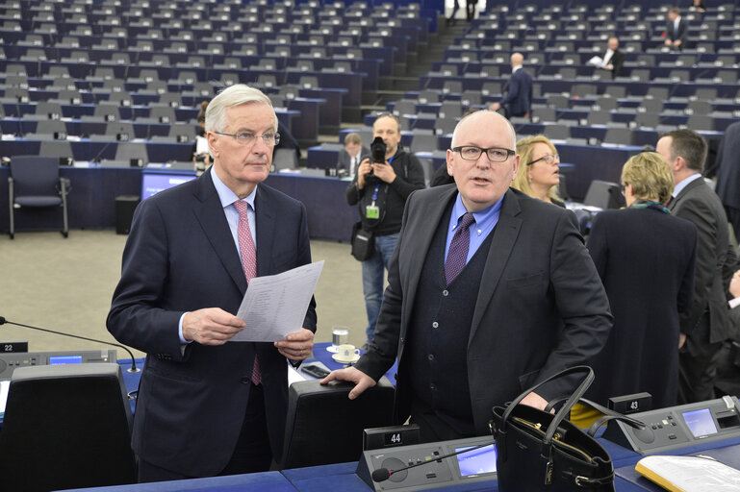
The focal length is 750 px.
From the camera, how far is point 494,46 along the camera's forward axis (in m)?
15.9

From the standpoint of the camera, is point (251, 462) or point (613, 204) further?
point (613, 204)

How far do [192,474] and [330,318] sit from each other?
12.5 ft

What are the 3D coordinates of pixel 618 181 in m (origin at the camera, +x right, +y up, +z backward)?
(2.86, 0.75, -8.59)

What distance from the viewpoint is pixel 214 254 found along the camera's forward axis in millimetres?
1868

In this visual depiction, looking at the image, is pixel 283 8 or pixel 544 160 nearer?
pixel 544 160

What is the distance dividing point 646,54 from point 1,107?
36.8 ft

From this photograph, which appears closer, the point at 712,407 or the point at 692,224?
the point at 712,407

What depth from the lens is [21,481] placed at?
6.46ft

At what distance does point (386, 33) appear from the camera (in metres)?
16.6

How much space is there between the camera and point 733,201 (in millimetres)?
6535

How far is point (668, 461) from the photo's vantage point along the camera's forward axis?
1.53 meters

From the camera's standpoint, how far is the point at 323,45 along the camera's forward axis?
1560 cm

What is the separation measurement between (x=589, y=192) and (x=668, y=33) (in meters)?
9.55

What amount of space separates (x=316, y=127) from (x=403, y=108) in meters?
1.45

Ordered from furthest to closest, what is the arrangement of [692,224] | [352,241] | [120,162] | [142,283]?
[120,162]
[352,241]
[692,224]
[142,283]

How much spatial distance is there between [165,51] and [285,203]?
14372 millimetres

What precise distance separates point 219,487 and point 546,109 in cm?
1022

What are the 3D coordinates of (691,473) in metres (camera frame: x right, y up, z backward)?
(0.63, -0.45, -1.47)

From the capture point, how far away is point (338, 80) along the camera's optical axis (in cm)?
1362

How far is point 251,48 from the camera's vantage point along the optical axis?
15500 millimetres

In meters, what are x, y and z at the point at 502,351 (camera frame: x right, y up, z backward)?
(0.31, -0.25, -1.76)

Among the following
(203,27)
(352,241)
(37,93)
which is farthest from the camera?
(203,27)
